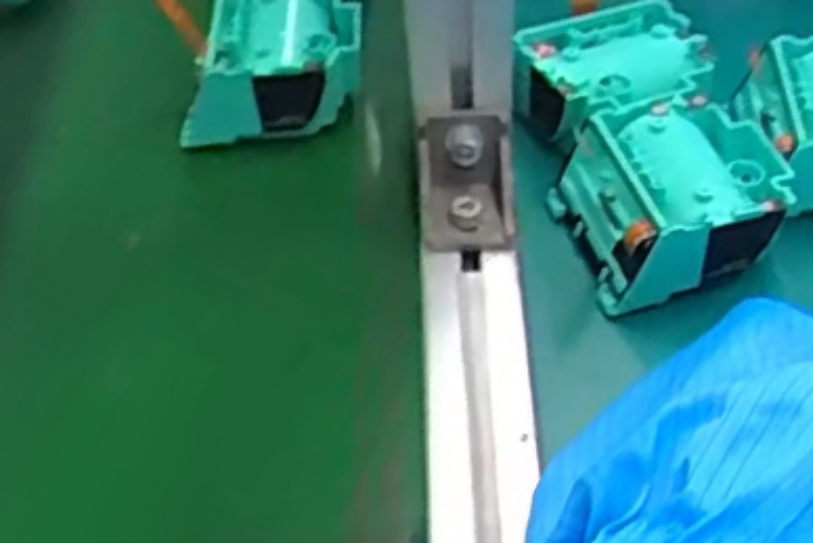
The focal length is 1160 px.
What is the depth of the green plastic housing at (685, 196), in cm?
45.5
